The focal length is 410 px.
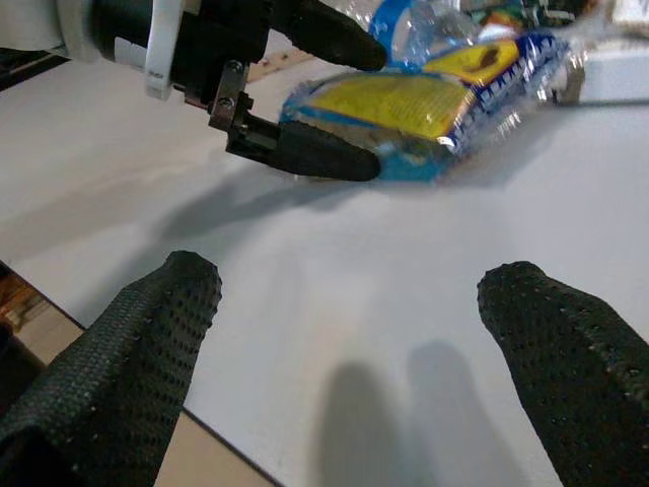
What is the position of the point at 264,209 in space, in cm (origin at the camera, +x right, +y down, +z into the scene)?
(-3.0, -1.6, 20.1)

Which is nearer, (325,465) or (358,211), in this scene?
(325,465)

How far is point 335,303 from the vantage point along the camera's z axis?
146mm

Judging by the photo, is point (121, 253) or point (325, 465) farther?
point (121, 253)

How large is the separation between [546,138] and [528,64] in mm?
33

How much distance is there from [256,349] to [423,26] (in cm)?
21.8

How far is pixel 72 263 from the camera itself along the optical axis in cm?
21.6

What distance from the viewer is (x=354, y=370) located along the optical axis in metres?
0.126

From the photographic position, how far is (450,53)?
0.200 meters

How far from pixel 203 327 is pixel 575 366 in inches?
2.83

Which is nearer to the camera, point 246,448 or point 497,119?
point 246,448

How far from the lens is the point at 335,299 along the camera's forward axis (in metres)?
0.147

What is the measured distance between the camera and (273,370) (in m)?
0.134

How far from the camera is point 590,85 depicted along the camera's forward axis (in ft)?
0.624

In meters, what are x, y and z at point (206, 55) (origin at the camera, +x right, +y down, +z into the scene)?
(-0.047, -0.074, 0.161)

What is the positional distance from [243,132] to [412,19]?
14.7 cm

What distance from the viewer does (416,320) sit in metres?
0.131

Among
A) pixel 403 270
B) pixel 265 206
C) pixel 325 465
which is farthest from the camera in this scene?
pixel 265 206

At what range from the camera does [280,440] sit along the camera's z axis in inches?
4.63

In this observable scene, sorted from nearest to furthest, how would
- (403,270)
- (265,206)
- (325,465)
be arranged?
1. (325,465)
2. (403,270)
3. (265,206)

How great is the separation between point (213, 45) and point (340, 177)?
0.078 meters

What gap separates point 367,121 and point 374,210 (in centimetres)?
4.6

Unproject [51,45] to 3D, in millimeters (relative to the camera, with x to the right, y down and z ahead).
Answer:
(-106, -76, 157)
